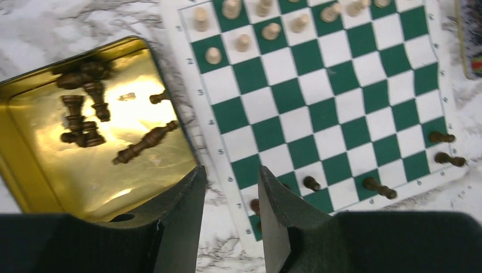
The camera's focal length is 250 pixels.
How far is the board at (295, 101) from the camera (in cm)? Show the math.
Real size: about 33.5 cm
Edges: (202, 130), (449, 55)
Apparent size = sqrt((449 - 202)^2 + (130 - 55)^2) = 258 px
Distance = focal length * real size / apparent size = 250 * 33.5 / 258 = 32.5 cm
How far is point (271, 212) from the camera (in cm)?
8.3
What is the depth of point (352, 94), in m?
0.311
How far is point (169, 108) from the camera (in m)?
0.284
